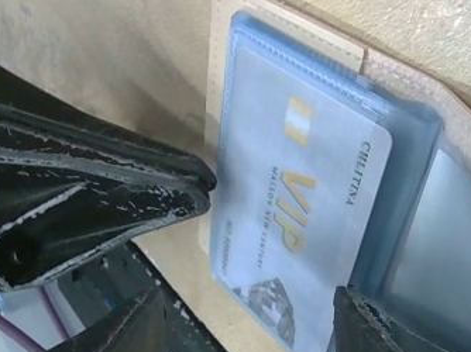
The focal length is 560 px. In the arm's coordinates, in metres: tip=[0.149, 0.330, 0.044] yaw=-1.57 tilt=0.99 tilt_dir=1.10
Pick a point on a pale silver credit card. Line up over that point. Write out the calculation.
Pale silver credit card: at (303, 154)
Where the gripper would land: (304, 275)
Error right in the picture ≈ -0.001 m
Error up in the picture ≈ 0.037 m
Picture right, in the arm's axes = (cos(yaw), sin(yaw)) = (cos(-1.57), sin(-1.57)) = (0.001, -1.000)
Picture up, in the arm's axes = (-sin(yaw), cos(yaw)) = (1.000, 0.001)
Move = error right * picture right + error up * picture up = -0.001 * (0.001, -1.000) + 0.037 * (1.000, 0.001) = (0.037, 0.001) m
Target = tip + move = (0.149, 0.330) + (0.037, 0.001) = (0.186, 0.331) m
Length of the move = sqrt(0.037^2 + 0.001^2) = 0.037 m
Lined up to begin with (within 0.02 m)? 0.037 >= 0.02, so no
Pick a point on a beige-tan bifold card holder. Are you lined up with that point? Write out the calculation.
Beige-tan bifold card holder: at (363, 179)
Where the gripper would land: (304, 275)
Error right in the picture ≈ 0.020 m
Error up in the picture ≈ 0.036 m
Picture right, in the arm's axes = (cos(yaw), sin(yaw)) = (cos(-1.57), sin(-1.57)) = (0.001, -1.000)
Picture up, in the arm's axes = (-sin(yaw), cos(yaw)) = (1.000, 0.001)
Move = error right * picture right + error up * picture up = 0.020 * (0.001, -1.000) + 0.036 * (1.000, 0.001) = (0.036, -0.020) m
Target = tip + move = (0.149, 0.330) + (0.036, -0.020) = (0.185, 0.310) m
Length of the move = sqrt(0.036^2 + (-0.020)^2) = 0.041 m
Lined up (within 0.02 m)? 0.041 >= 0.02, so no
